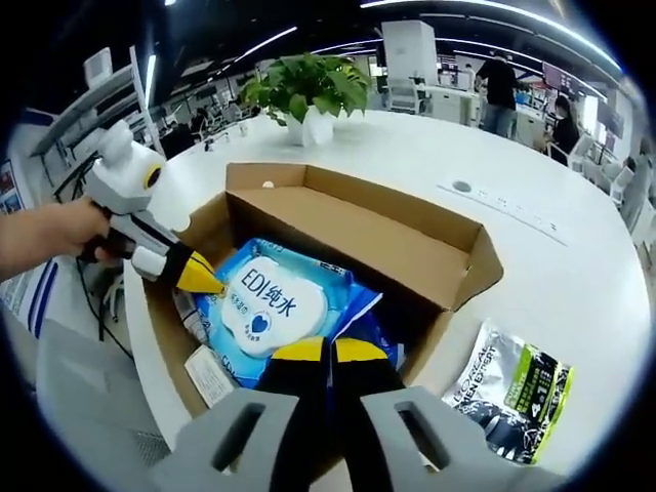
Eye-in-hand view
Prompt: Find the distance between the leafy green plant near (308, 82) and pixel (253, 187).
Response: 36cm

Prompt: Find the distance between pixel (260, 261) and pixel (171, 175).
Response: 94cm

Prompt: Find the distance between pixel (211, 152) and pixel (473, 154).
Response: 106cm

Prompt: Find the distance between pixel (347, 60) and pixel (492, 223).
Response: 54cm

